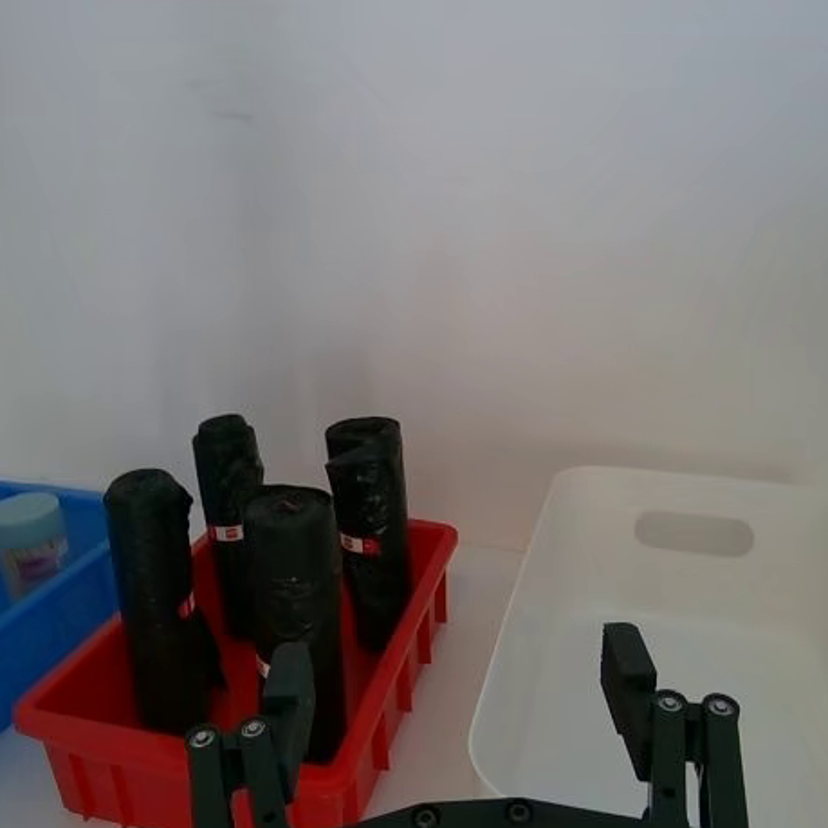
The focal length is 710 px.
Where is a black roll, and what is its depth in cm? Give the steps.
Pixel: (289, 522)
Edges: (257, 627), (340, 620)
Apparent size = √((340 - 257)² + (627 - 620)²) = 83 px
Actual size ≈ 4.1 cm
Depth = focal length · actual size / apparent size = 710 · 4.1 / 83 = 35.1 cm
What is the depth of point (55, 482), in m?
0.735
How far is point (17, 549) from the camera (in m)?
0.503
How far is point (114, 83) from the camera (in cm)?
55.8
